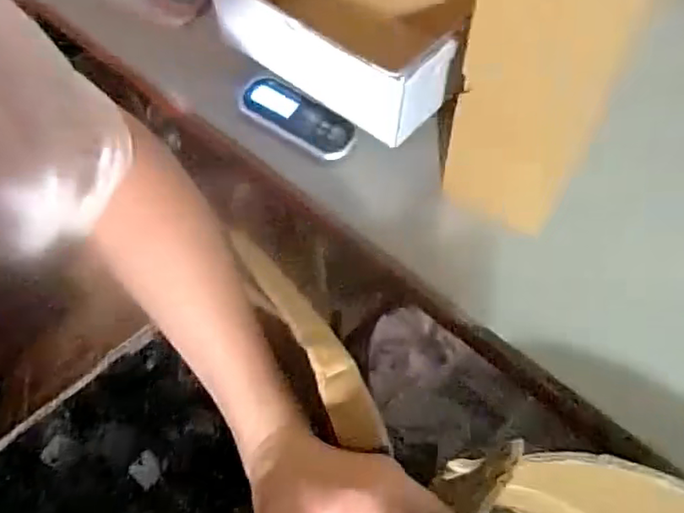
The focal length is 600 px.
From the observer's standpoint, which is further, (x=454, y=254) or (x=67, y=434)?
(x=67, y=434)

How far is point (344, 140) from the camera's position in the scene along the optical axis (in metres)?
0.616

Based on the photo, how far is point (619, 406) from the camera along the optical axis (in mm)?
523

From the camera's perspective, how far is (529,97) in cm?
48.3

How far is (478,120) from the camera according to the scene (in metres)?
0.520

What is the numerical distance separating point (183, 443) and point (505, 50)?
21.28 inches

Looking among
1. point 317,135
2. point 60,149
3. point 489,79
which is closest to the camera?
point 60,149

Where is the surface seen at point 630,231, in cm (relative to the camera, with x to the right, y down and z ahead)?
(24.9, -2.2, 51.5)

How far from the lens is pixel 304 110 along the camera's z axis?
63.5cm

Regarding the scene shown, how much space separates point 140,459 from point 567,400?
1.535 ft

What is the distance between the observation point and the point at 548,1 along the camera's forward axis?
0.414 m

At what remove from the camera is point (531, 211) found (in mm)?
545

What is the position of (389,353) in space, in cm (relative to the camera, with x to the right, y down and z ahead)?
(8.6, 17.5, 107.7)

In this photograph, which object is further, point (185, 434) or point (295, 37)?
point (185, 434)

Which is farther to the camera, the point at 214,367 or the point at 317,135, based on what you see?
the point at 317,135

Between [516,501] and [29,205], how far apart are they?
494 mm

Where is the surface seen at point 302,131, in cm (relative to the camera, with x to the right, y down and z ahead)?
(-4.1, -13.2, 62.6)

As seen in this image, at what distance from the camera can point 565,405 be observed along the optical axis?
0.498 meters

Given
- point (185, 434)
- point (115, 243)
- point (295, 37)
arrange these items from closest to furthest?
point (115, 243) → point (295, 37) → point (185, 434)

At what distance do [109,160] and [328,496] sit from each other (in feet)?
0.764

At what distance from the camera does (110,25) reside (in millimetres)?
733

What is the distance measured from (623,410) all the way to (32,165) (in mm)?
494

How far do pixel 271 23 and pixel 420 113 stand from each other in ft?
0.551
